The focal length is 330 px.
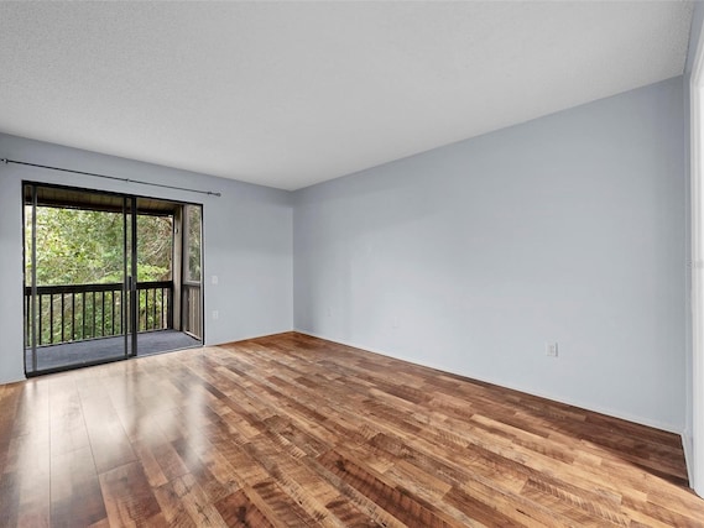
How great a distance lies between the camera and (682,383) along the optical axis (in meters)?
2.28

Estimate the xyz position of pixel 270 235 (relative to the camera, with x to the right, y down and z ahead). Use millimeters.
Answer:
(-1325, -456, 5166)

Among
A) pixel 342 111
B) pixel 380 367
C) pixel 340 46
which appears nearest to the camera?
pixel 340 46

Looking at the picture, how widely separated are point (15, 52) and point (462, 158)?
3.45 metres

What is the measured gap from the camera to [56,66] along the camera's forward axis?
1940mm

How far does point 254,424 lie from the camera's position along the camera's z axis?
7.47 ft

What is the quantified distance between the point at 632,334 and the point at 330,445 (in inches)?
89.0

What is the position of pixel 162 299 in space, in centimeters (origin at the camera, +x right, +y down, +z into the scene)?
(-337, 64, 562)

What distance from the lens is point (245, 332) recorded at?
483 cm

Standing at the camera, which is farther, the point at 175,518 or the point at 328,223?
the point at 328,223

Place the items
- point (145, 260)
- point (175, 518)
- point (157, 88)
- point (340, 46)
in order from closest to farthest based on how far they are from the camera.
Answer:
1. point (175, 518)
2. point (340, 46)
3. point (157, 88)
4. point (145, 260)

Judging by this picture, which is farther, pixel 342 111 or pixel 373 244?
pixel 373 244

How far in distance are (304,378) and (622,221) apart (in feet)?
9.53

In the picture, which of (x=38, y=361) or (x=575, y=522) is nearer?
(x=575, y=522)

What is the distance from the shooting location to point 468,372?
331cm

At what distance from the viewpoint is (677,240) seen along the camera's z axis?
2295mm

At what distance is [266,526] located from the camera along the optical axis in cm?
140

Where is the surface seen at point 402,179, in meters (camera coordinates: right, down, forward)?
(0.58, -0.99, 3.89)

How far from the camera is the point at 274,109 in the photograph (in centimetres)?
262

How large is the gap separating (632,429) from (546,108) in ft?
8.00

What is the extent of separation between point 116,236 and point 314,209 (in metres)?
2.69

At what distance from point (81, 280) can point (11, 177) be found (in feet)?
6.41

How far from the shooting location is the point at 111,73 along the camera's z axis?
6.69ft
